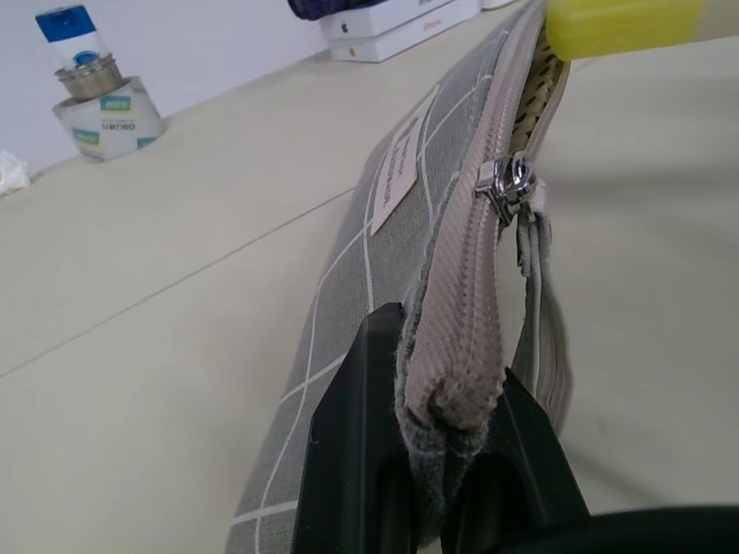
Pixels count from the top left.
Prompt: camera to the spot at <387, 316> distance pls
A) 2 inches B) 3 inches
Response: B)

Prompt: Please estimate how far the spot at <387, 316> lies from the spot at <588, 464>.
A) 2 inches B) 3 inches C) 1 inch D) 6 inches
Response: B)

Prompt: Next: the spot at <588, 464> or the spot at <125, 80>, which is closer to the camera?
A) the spot at <588, 464> B) the spot at <125, 80>
Response: A)

